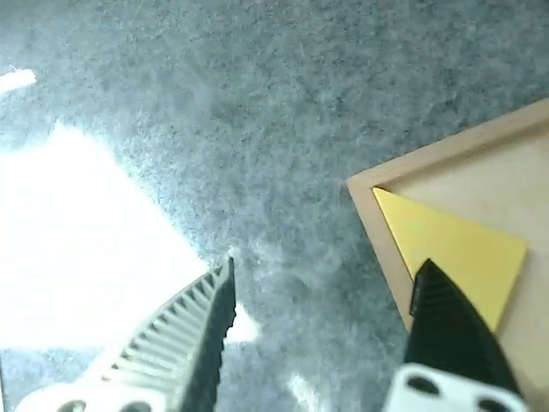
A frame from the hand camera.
Which is the far one, pixel 262,203 or pixel 171,354?
Pixel 262,203.
I want to know how far pixel 505,71 is from pixel 505,243. Use inches.
3.6 in.
the depth at pixel 384,329? Use inches.
6.9 in.
Is pixel 132,93 more than 5 in from where the picture was taken? True or false?
True.
Find the distance between pixel 505,71 and the camera. Use inches.
7.8 in.
the depth at pixel 115,371? Use inches.
3.2 in.
Determine whether pixel 505,243 is located at a distance greater than 5 in from the camera. True or false?
True.
